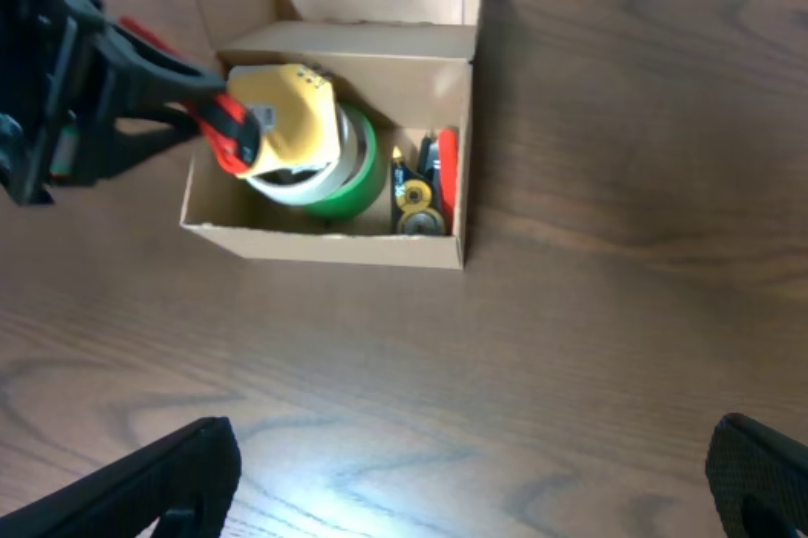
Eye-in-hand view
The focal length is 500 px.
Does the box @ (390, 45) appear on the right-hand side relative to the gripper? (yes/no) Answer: No
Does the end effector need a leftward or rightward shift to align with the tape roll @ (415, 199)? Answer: For the tape roll @ (415, 199), it's left.
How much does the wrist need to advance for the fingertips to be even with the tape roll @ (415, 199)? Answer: 32 cm forward.
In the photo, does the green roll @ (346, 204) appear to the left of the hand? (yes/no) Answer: Yes
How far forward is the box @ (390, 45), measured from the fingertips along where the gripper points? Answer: Looks like 35 cm.
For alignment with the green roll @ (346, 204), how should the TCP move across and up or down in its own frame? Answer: You'd move 10 cm left and 5 cm down.
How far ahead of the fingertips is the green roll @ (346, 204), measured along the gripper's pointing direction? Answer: 32 cm.
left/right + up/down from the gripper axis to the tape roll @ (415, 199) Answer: Go 5 cm left and 4 cm down.
